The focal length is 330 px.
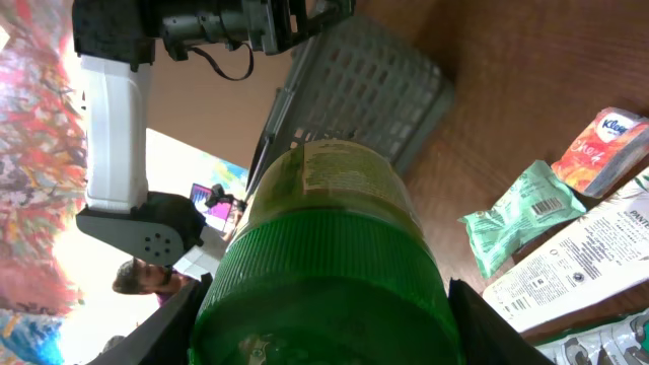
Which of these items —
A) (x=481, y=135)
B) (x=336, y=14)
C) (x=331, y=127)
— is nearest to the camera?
(x=336, y=14)

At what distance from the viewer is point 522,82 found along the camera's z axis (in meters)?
0.454

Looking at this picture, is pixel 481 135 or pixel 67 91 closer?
pixel 481 135

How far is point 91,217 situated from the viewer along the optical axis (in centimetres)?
39.5

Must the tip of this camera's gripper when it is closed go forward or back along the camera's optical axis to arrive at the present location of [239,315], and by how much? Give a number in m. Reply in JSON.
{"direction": "back", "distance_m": 0.023}

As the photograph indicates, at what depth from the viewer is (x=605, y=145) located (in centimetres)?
29.4

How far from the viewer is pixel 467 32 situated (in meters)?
0.632

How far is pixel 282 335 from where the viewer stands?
7.1cm

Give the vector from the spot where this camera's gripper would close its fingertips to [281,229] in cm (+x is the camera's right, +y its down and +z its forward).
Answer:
(-1.0, -2.3, -1.1)

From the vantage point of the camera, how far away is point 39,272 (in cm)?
241.0

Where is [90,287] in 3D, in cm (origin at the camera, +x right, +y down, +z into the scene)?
(-179.3, 82.4, 253.0)

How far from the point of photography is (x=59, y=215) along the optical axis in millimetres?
2319

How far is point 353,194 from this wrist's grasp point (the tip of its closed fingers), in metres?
0.033

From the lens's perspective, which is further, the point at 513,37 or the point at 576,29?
the point at 513,37

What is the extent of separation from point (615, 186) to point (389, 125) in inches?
14.12

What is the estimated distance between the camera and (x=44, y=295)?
2470 millimetres

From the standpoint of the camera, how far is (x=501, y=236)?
0.360m

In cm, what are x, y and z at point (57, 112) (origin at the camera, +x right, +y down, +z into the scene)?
(-171.6, -45.0, 211.4)

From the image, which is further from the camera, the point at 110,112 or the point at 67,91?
the point at 67,91

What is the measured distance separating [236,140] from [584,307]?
1.044 metres

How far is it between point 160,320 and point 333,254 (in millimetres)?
39

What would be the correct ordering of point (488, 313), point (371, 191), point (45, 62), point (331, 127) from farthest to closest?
point (45, 62) → point (331, 127) → point (371, 191) → point (488, 313)

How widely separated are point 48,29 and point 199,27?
2.337 meters

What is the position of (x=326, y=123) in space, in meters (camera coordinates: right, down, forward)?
(0.008, -0.103, 0.583)

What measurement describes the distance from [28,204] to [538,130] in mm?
2950

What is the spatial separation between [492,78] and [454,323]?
539mm

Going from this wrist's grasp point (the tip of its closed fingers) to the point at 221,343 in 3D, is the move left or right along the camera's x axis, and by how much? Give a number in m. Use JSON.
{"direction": "left", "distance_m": 0.022}
